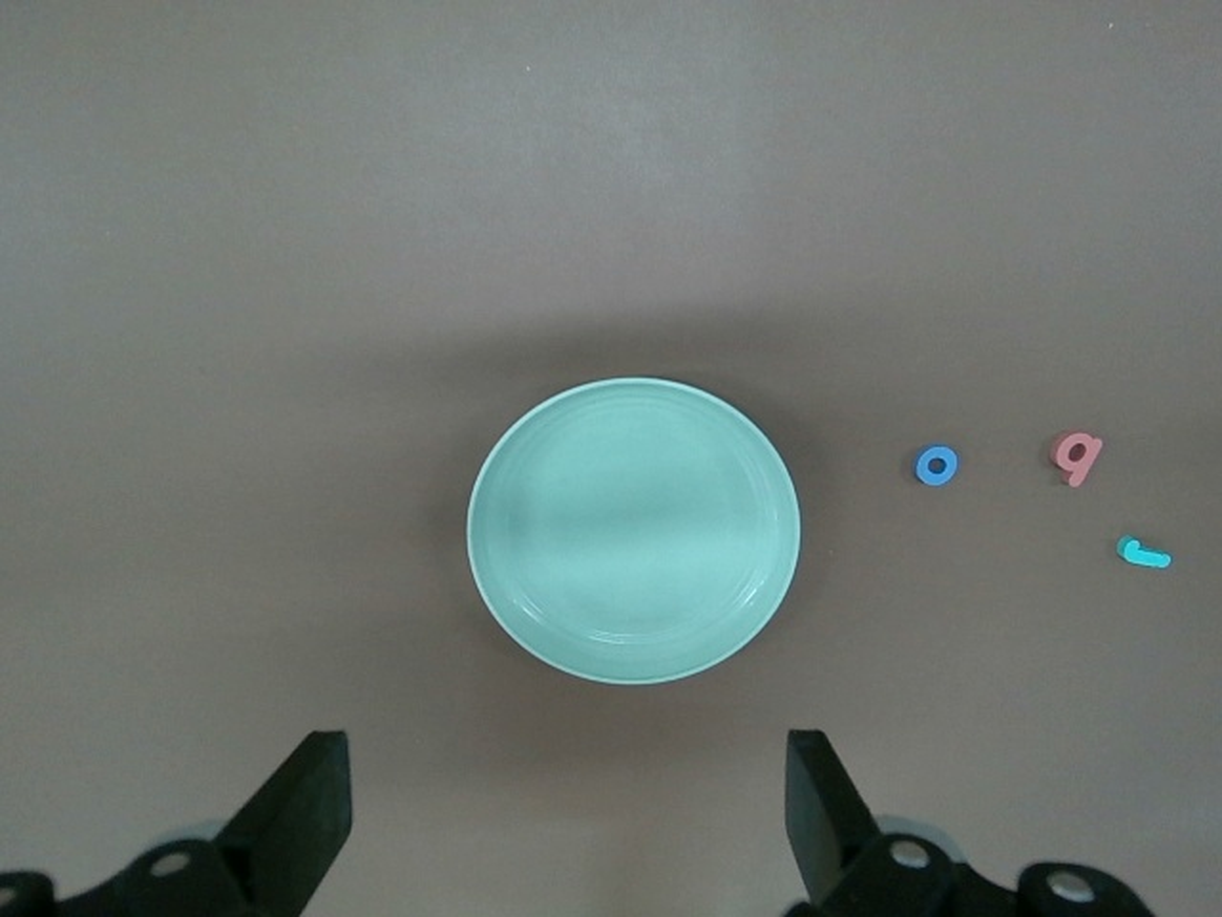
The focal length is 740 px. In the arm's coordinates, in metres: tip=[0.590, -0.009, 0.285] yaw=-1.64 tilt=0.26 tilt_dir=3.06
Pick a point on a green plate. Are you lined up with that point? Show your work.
Green plate: at (634, 528)
Where the gripper would land: (599, 407)
Gap right in the image ≈ 0.019 m
Gap up in the image ≈ -0.078 m
Image right, in the arm's axes = (cos(yaw), sin(yaw)) = (cos(-1.64), sin(-1.64)) = (-0.069, -0.998)
Image up, in the arm's axes = (-sin(yaw), cos(yaw)) = (0.998, -0.069)
Move = gap right * image right + gap up * image up = 0.019 * (-0.069, -0.998) + (-0.078) * (0.998, -0.069) = (-0.079, -0.014) m
Goal = tip + move = (0.590, -0.009) + (-0.079, -0.014) = (0.511, -0.023) m
Length of the move = sqrt((-0.079)^2 + (-0.014)^2) = 0.080 m
Lined up (within 0.02 m)? 0.080 >= 0.02, so no
